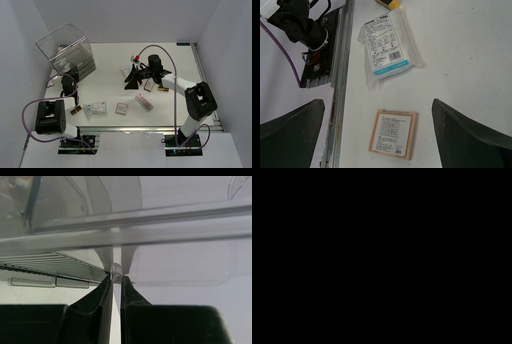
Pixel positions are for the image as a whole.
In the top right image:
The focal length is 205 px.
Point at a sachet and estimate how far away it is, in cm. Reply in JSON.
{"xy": [386, 49], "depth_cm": 34.5}
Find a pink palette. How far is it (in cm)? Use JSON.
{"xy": [394, 133], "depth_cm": 31.2}
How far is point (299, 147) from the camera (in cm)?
10.8
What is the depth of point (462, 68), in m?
0.308
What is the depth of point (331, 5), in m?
0.533
